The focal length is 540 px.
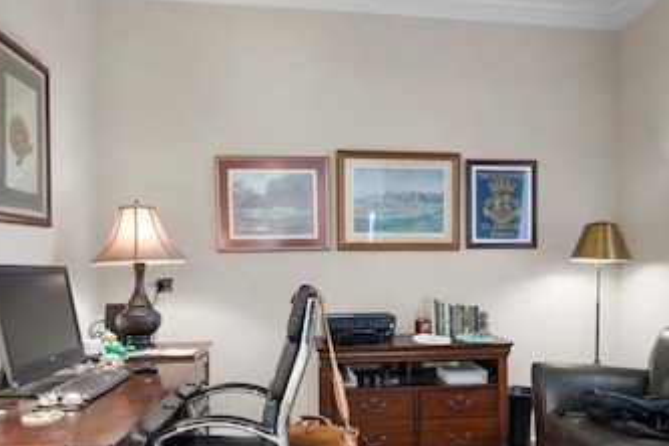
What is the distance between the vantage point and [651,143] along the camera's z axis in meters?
3.35

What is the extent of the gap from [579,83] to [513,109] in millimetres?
526

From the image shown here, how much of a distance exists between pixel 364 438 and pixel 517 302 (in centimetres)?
143

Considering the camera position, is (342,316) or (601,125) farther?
(601,125)

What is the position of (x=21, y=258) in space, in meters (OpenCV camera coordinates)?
(-1.34, 0.17, 2.47)

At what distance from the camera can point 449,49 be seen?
3.72 m

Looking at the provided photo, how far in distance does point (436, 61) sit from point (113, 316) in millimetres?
2559

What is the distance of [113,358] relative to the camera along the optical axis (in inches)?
95.8

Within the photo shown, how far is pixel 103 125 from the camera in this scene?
3491 millimetres

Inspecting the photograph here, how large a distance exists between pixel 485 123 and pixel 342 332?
1.75 metres

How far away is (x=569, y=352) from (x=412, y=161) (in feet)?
5.66

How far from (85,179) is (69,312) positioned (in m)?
1.22

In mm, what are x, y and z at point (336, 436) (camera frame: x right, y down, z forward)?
(13, 860, 2085)

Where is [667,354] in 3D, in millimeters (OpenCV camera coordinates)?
(1761, 692, 2628)

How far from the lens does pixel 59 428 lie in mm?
1441

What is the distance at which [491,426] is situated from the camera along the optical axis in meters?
3.03

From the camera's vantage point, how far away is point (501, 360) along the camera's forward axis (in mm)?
3060

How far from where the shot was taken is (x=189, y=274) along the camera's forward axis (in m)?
3.47

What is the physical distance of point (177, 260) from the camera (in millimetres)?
2751
